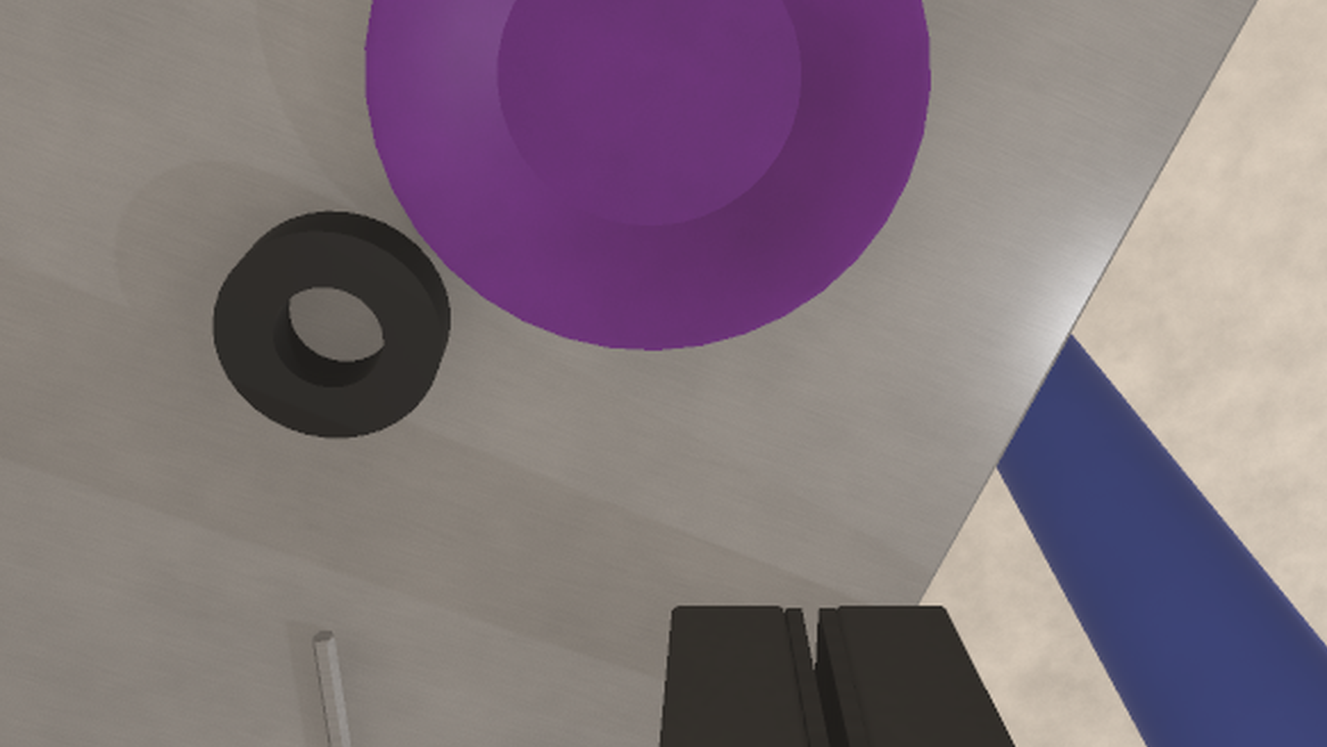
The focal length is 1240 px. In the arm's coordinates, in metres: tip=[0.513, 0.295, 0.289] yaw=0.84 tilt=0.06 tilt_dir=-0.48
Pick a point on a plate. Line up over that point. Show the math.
Plate: at (647, 69)
Going straight down, the gripper lands at: (677, 11)
Offset right in the image: about -0.008 m
Offset up in the image: about -0.017 m
Image right, in the arm's axes = (cos(yaw), sin(yaw)) = (cos(0.84), sin(0.84)) = (0.667, 0.745)
Image up, in the arm's axes = (-sin(yaw), cos(yaw)) = (-0.745, 0.667)
Move = offset right * image right + offset up * image up = -0.008 * (0.667, 0.745) + (-0.017) * (-0.745, 0.667) = (0.007, -0.017) m
Target = tip + move = (0.513, 0.295) + (0.007, -0.017) = (0.520, 0.278) m
Length of the move = sqrt(0.007^2 + (-0.017)^2) = 0.018 m
Lined up to begin with (within 0.02 m)? 0.018 < 0.02, so yes
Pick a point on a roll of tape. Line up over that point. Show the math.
Roll of tape: at (317, 379)
Going straight down, the gripper lands at: (677, 11)
Offset right in the image: about -0.107 m
Offset up in the image: about -0.109 m
Image right, in the arm's axes = (cos(yaw), sin(yaw)) = (cos(0.84), sin(0.84)) = (0.667, 0.745)
Image up, in the arm's axes = (-sin(yaw), cos(yaw)) = (-0.745, 0.667)
Move = offset right * image right + offset up * image up = -0.107 * (0.667, 0.745) + (-0.109) * (-0.745, 0.667) = (0.010, -0.152) m
Target = tip + move = (0.513, 0.295) + (0.010, -0.152) = (0.523, 0.143) m
Length of the move = sqrt(0.010^2 + (-0.152)^2) = 0.152 m
Lined up to begin with (within 0.02 m)? 0.152 >= 0.02, so no
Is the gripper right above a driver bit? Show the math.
Driver bit: at (338, 732)
Going straight down, the gripper lands at: (677, 11)
Offset right in the image: about -0.115 m
Offset up in the image: about -0.249 m
Image right, in the arm's axes = (cos(yaw), sin(yaw)) = (cos(0.84), sin(0.84)) = (0.667, 0.745)
Image up, in the arm's axes = (-sin(yaw), cos(yaw)) = (-0.745, 0.667)
Move = offset right * image right + offset up * image up = -0.115 * (0.667, 0.745) + (-0.249) * (-0.745, 0.667) = (0.109, -0.252) m
Target = tip + move = (0.513, 0.295) + (0.109, -0.252) = (0.622, 0.043) m
Length of the move = sqrt(0.109^2 + (-0.252)^2) = 0.275 m
Lined up (within 0.02 m)? 0.275 >= 0.02, so no
